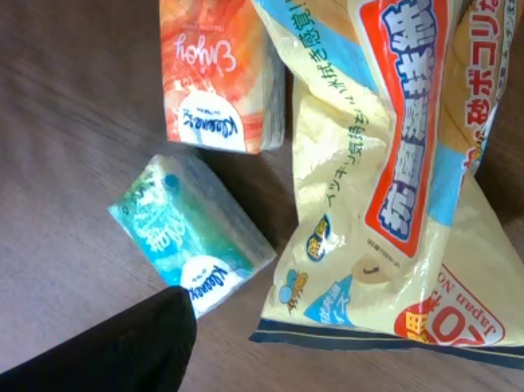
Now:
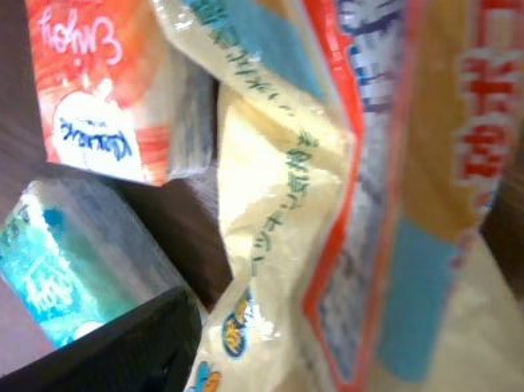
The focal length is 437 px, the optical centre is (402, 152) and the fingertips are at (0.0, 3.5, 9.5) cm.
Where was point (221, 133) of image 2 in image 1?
[296, 118]
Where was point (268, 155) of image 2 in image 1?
[334, 131]
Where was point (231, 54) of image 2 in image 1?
[320, 64]
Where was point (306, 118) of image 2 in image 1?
[363, 104]
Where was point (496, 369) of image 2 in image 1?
[486, 251]
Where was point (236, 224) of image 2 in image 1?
[308, 179]
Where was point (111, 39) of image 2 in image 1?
[229, 55]
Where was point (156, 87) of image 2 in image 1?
[256, 87]
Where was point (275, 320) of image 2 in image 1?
[346, 232]
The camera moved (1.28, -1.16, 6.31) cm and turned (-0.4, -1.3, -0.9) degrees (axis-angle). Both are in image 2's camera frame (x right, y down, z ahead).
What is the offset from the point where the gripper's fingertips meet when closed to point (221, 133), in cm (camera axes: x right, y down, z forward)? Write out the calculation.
In image 1: (296, 118)
Lens distortion: small
Corrected for the turn = (296, 118) rotated by (0.4, 1.3, 0.9) degrees = (307, 114)
Shift in x = 307 − 221 = 86 px
Pixels from centre = 307 − 402 = -95 px
Depth = (focal length × move right − pixels from centre × move ahead) / shift = (437 × 1.28 − (-95) × 6.31) / 86 = (559.36 − (-599.45)) / 86 = 1158.81 / 86 = 13.5 cm
Right of the camera = (x − centre x) × depth / focal length = (221 − 402) × 13.5 / 437 = -5.6 cm
Down from the camera = (y − centre y) × depth / focal length = (133 − 152) × 13.5 / 437 = -0.6 cm
Offset = (right, down, depth) − fingertips = (-5.6, -0.6, 13.5) − (0.0, 3.5, 9.5) = (-5.6, -4.1, 4.0) cm
Between the fingers? no
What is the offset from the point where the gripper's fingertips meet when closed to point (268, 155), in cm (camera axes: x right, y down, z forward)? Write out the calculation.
In image 1: (334, 131)
Lens distortion: small
Corrected for the turn = (334, 131) rotated by (0.4, 1.3, 0.9) degrees = (344, 127)
Shift in x = 344 − 268 = 76 px
Pixels from centre = 344 − 402 = -58 px
Depth = (focal length × move right − pixels from centre × move ahead) / shift = (437 × 1.28 − (-58) × 6.31) / 76 = (559.36 − (-365.98)) / 76 = 925.34 / 76 = 12.2 cm
Right of the camera = (x − centre x) × depth / focal length = (268 − 402) × 12.2 / 437 = -3.7 cm
Down from the camera = (y − centre y) × depth / focal length = (155 − 152) × 12.2 / 437 = 0.1 cm
Offset = (right, down, depth) − fingertips = (-3.7, 0.1, 12.2) − (0.0, 3.5, 9.5) = (-3.7, -3.4, 2.7) cm
Between the fingers? no
